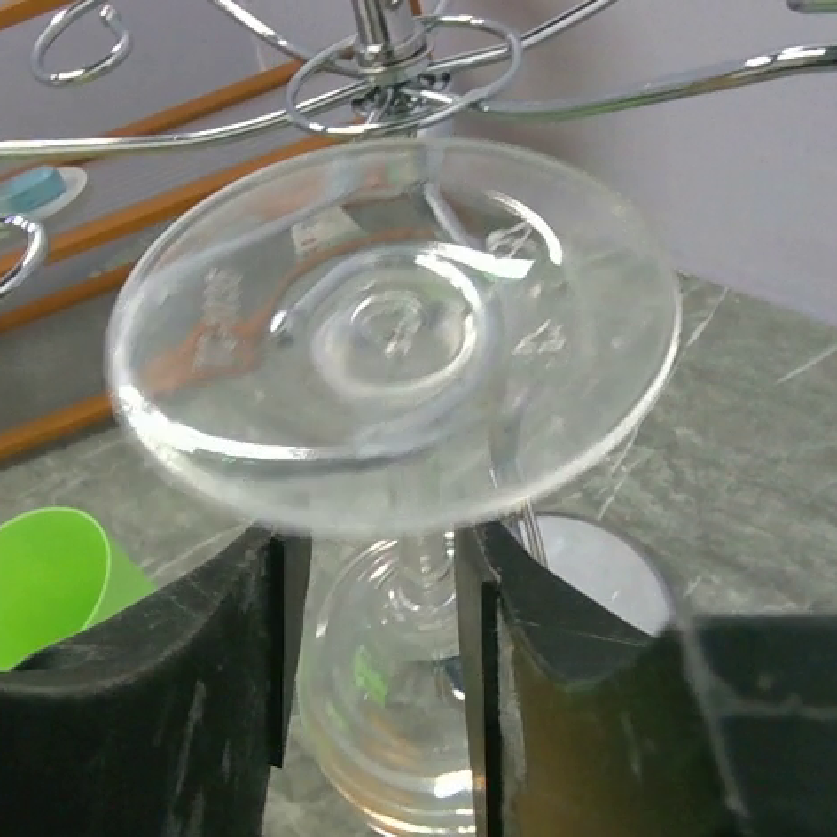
Relative to my fingers, the green cup at (46, 577) is on my left.
Counting only the direction the gripper points, the green cup at (46, 577) is ahead of the jaw tips by 9cm.
